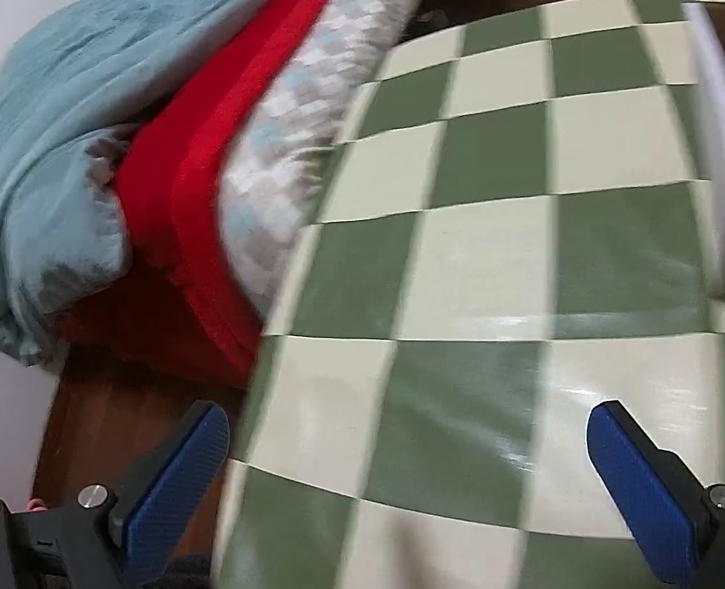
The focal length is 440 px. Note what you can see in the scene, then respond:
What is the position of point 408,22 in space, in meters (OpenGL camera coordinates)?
(0.058, 0.389, -0.537)

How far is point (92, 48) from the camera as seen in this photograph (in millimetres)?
597

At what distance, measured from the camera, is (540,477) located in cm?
14.7

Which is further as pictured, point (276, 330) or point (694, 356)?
point (276, 330)

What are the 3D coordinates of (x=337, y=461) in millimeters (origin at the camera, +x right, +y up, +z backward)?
(-13, -80, -199)

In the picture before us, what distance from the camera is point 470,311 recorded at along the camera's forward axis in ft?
0.656

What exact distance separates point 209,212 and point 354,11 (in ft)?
1.129

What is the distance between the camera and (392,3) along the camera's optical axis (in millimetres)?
504

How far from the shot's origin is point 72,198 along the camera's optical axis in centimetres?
37.1

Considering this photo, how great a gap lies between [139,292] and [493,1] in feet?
4.582

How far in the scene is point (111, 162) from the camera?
463 millimetres

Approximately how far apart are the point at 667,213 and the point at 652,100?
3.36 inches

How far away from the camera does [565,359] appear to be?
16.4 cm

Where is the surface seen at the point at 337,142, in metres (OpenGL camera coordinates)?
(-0.021, 0.121, -0.334)

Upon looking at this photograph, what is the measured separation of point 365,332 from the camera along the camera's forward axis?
0.227 m

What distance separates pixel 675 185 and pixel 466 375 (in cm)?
13.8

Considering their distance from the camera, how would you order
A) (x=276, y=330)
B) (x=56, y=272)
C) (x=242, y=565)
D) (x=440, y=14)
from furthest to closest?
(x=440, y=14) > (x=56, y=272) > (x=276, y=330) > (x=242, y=565)

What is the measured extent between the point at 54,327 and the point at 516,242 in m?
0.586

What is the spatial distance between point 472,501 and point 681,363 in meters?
0.099

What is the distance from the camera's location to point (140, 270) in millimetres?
427

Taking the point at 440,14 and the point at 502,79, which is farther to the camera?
the point at 440,14

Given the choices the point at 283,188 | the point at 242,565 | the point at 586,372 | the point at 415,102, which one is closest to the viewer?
the point at 586,372

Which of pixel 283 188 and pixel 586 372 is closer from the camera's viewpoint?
pixel 586 372
